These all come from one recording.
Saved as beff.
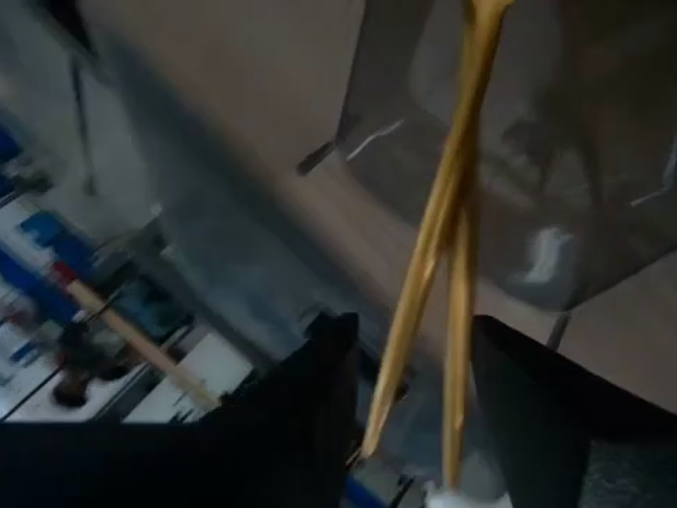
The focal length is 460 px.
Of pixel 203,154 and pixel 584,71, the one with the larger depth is pixel 203,154.
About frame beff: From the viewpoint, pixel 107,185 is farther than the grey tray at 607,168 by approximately 358 cm.
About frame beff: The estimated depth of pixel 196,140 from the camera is 28 cm.
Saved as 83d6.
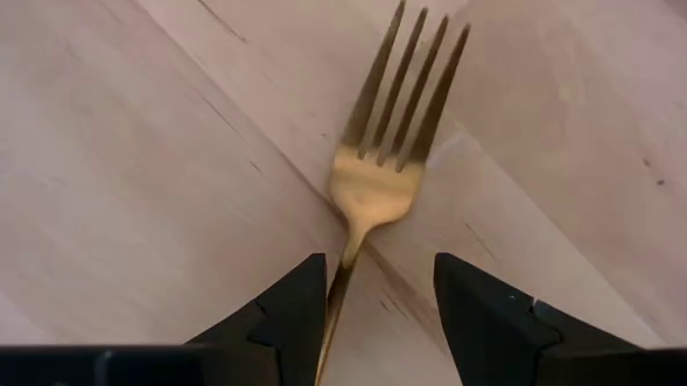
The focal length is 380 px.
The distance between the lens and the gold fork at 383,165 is 11 cm.
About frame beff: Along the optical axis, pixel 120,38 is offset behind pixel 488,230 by 8 cm.
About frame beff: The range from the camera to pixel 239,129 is 24 cm.
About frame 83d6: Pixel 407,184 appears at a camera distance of 11 cm.
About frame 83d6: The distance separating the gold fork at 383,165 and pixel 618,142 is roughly 7 cm.
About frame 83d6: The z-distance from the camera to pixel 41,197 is 11 cm.
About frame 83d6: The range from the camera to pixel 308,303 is 7 cm.
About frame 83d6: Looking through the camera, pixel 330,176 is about 11 cm away.
